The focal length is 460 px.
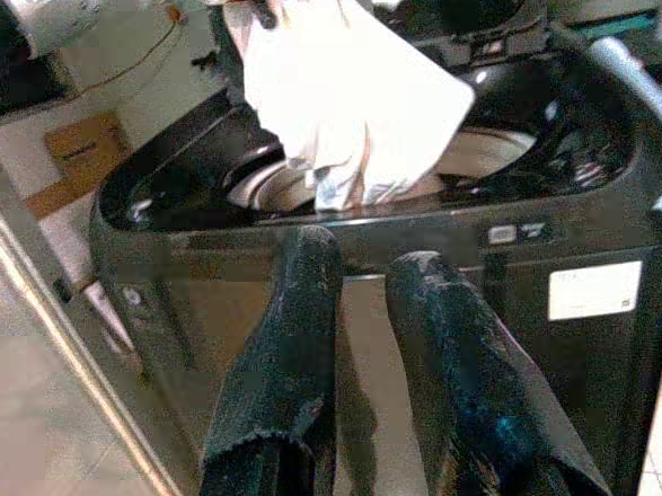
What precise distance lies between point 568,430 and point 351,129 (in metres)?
0.366

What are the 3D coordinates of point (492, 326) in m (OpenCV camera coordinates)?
(0.025, 0.012, 0.071)

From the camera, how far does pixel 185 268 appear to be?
1.488ft

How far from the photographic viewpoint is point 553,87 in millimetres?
532

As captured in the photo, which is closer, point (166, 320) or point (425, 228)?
point (425, 228)

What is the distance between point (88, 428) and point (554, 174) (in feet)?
2.107

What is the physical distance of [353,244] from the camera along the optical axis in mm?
394

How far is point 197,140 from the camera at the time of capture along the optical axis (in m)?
0.673

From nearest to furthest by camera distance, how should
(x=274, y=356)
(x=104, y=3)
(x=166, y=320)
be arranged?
(x=274, y=356) < (x=104, y=3) < (x=166, y=320)

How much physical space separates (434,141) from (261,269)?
0.195m

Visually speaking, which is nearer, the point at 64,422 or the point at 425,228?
the point at 425,228

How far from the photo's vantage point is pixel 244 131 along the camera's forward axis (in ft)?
2.477

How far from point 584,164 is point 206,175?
1.615ft

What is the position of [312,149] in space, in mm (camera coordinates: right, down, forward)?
(-17, -91, 418)

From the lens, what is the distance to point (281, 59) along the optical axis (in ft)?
1.266

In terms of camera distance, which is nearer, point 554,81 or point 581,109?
point 581,109

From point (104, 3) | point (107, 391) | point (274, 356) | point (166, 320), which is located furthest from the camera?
point (107, 391)

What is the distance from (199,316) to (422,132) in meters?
0.293

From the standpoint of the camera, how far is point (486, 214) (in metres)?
0.357

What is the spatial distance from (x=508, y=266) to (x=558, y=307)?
2.25 inches

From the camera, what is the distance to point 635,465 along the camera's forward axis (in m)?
0.457

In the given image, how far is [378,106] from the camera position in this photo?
0.395m

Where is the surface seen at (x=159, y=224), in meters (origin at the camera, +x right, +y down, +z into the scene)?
(-0.179, -0.024, 0.474)
